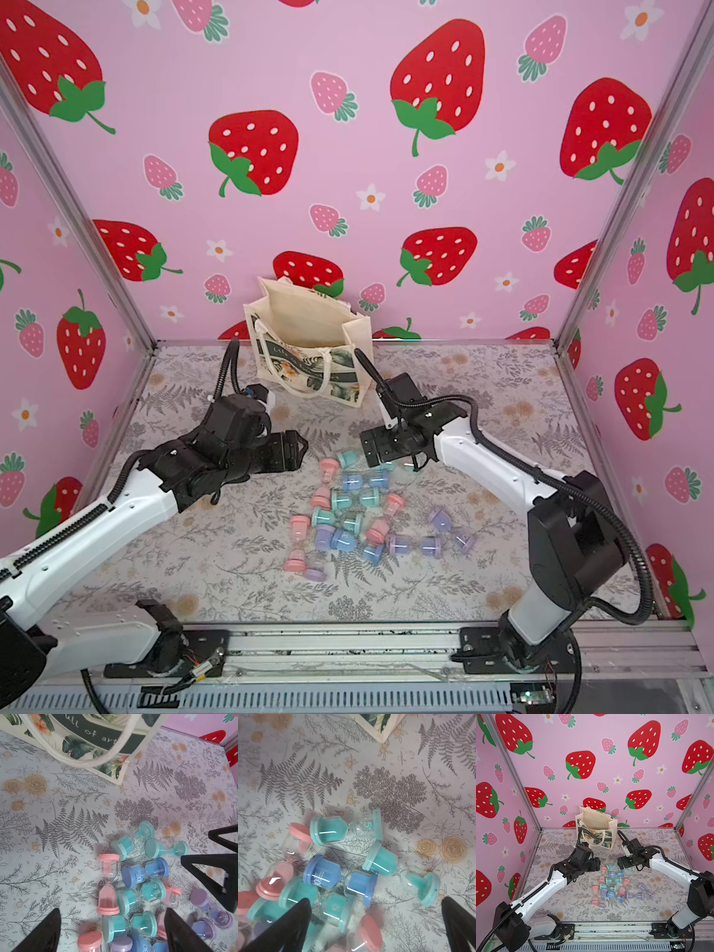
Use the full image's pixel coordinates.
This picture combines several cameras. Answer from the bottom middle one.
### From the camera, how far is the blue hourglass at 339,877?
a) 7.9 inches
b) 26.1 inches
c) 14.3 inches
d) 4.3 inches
a

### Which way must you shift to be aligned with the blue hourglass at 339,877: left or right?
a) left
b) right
a

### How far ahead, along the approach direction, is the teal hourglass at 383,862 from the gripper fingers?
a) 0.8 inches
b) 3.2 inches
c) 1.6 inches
b

